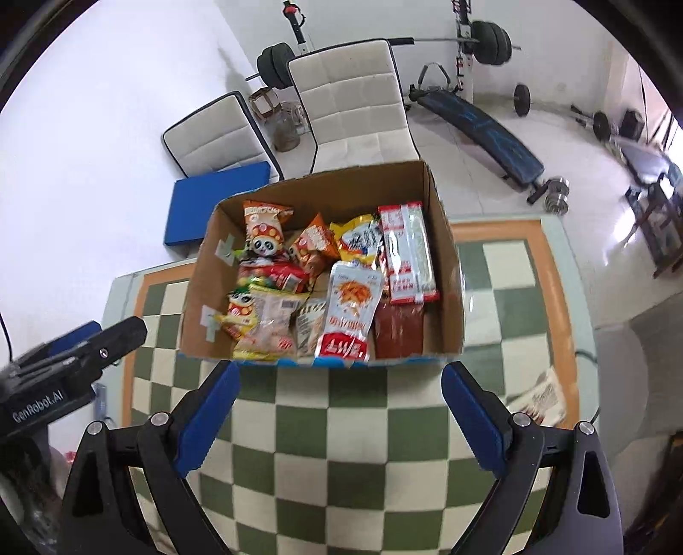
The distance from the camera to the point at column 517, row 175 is 1.12 m.
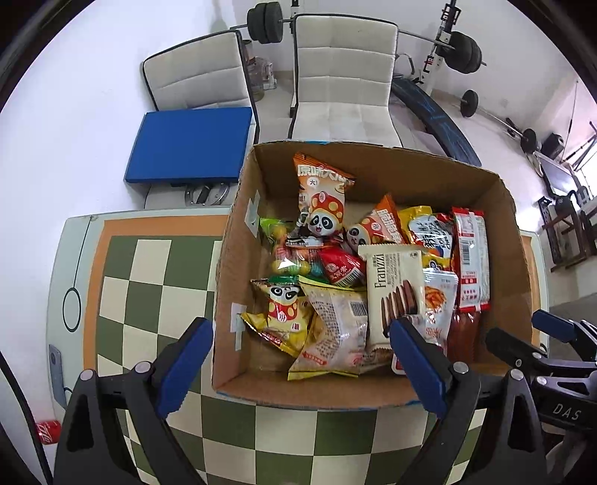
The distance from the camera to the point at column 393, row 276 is 0.23 m.
